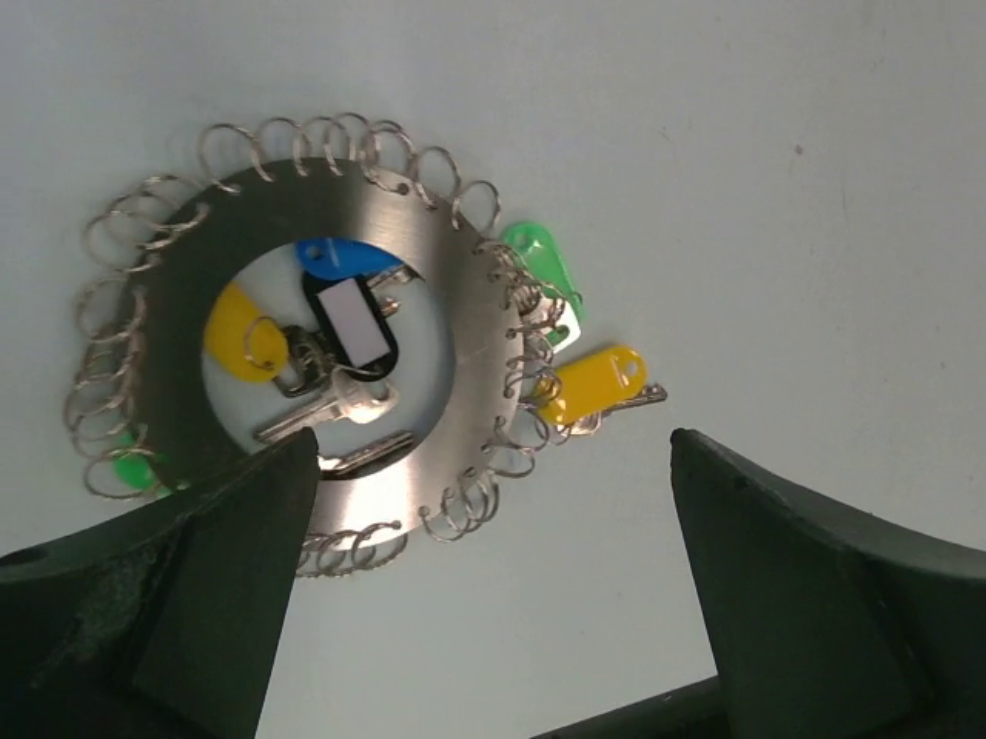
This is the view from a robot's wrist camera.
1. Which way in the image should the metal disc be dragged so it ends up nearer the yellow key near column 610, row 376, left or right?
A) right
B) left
A) right
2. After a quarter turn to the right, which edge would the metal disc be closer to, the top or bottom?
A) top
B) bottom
A) top
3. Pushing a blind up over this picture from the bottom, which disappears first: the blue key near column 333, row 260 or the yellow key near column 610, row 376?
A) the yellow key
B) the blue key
A) the yellow key
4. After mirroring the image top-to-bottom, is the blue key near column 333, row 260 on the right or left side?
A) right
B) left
B) left
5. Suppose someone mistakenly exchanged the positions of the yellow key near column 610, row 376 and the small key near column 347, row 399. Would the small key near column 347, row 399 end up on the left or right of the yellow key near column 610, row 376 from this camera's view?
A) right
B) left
A) right
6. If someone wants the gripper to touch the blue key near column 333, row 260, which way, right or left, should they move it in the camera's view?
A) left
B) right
A) left
